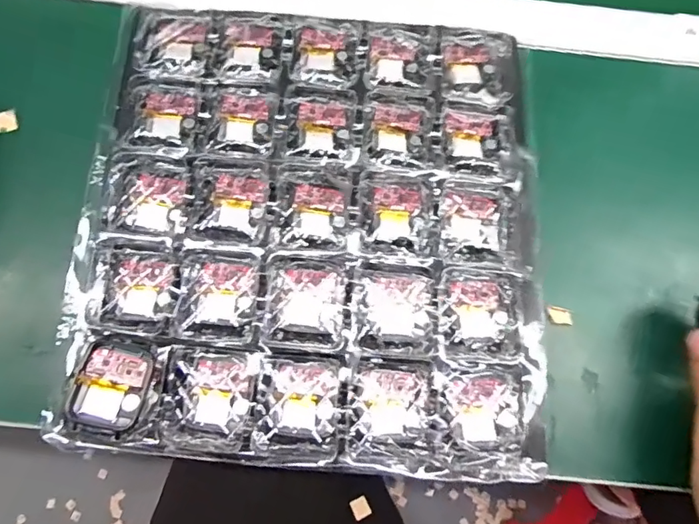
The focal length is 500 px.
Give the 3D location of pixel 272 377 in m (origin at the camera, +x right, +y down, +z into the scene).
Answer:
(-0.044, 0.064, 0.276)

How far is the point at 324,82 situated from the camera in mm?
324

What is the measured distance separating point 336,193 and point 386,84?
8.3 centimetres

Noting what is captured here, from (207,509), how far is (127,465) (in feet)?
1.99

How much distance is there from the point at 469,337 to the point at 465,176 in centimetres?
9.7

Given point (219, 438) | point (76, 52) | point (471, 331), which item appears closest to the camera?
point (219, 438)

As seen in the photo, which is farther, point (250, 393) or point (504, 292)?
point (504, 292)

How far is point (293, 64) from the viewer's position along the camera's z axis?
0.33 metres

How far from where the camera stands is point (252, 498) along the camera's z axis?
41.1cm

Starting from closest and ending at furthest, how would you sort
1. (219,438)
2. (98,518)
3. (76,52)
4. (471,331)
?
(219,438), (471,331), (76,52), (98,518)

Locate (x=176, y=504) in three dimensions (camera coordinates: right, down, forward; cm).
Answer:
(-14.4, 20.0, 40.2)

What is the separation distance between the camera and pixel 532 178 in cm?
31.6

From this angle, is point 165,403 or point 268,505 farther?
point 268,505

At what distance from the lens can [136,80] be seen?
306 mm

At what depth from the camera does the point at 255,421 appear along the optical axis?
0.881ft

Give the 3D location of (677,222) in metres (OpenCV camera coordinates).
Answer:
(0.234, -0.029, 0.384)

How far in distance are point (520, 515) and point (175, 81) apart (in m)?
0.99

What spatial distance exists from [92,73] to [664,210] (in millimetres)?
464

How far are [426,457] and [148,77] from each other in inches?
11.02

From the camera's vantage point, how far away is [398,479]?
0.98m

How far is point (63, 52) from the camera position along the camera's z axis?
0.38 meters

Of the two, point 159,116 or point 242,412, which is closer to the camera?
point 242,412

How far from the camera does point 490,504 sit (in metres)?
0.99
